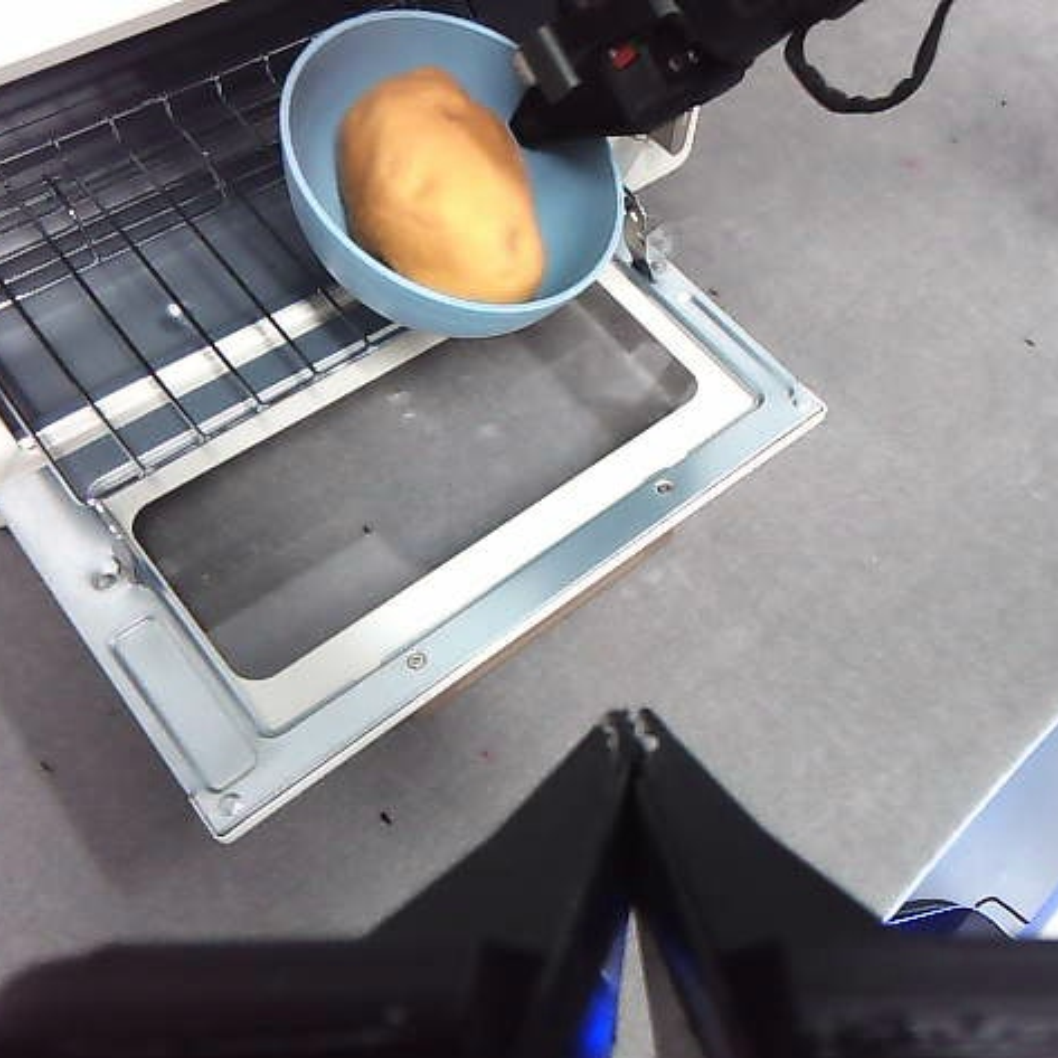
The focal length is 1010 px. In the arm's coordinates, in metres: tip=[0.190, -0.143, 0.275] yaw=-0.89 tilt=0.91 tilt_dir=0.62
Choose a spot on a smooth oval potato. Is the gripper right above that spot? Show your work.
Smooth oval potato: pixel (437, 191)
Where the gripper would land: (571, 1034)
Offset right in the picture ≈ -0.059 m
Offset up in the picture ≈ 0.264 m
Picture right, in the arm's axes = (cos(yaw), sin(yaw)) = (cos(-0.89), sin(-0.89)) = (0.629, -0.777)
Picture up, in the arm's axes = (-sin(yaw), cos(yaw)) = (0.777, 0.629)
Move = offset right · picture right + offset up · picture up = -0.059 · (0.629, -0.777) + 0.264 · (0.777, 0.629) = (0.168, 0.212) m
New position = tip + move = (0.190, -0.143) + (0.168, 0.212) = (0.358, 0.069) m
Distance to move = √(0.168² + 0.212²) = 0.270 m
Lined up (within 0.02 m)? 0.270 ≥ 0.02, so no
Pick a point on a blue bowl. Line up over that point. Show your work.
Blue bowl: pixel (356, 54)
Where the gripper would land: (571, 1034)
Offset right in the picture ≈ -0.089 m
Offset up in the picture ≈ 0.304 m
Picture right, in the arm's axes = (cos(yaw), sin(yaw)) = (cos(-0.89), sin(-0.89)) = (0.629, -0.777)
Picture up, in the arm's axes = (-sin(yaw), cos(yaw)) = (0.777, 0.629)
Move = offset right · picture right + offset up · picture up = -0.089 · (0.629, -0.777) + 0.304 · (0.777, 0.629) = (0.180, 0.260) m
New position = tip + move = (0.190, -0.143) + (0.180, 0.260) = (0.370, 0.117) m
Distance to move = √(0.180² + 0.260²) = 0.316 m
Lined up to begin with (within 0.02 m)? 0.316 ≥ 0.02, so no
